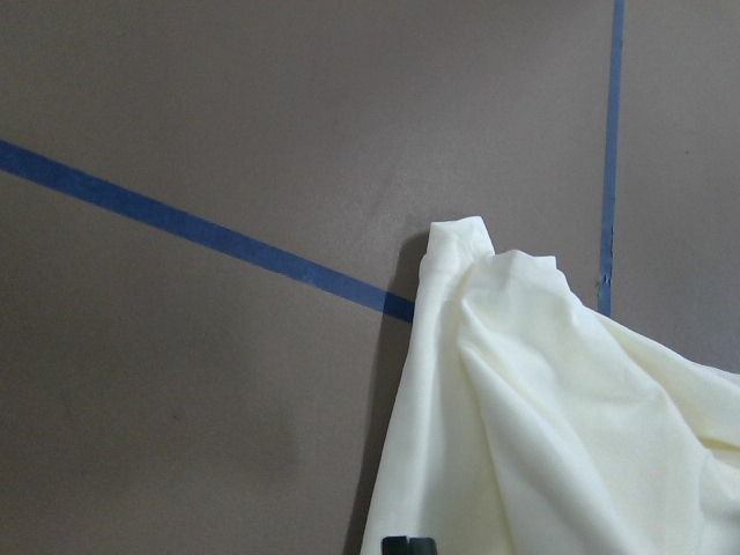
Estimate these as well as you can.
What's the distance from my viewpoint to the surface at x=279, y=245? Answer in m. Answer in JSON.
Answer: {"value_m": 0.206}
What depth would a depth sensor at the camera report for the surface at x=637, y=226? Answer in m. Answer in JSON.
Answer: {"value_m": 0.316}
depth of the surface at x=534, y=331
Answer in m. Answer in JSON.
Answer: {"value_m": 0.241}
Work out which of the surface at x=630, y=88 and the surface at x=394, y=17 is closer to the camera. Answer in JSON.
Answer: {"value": "surface at x=394, y=17"}
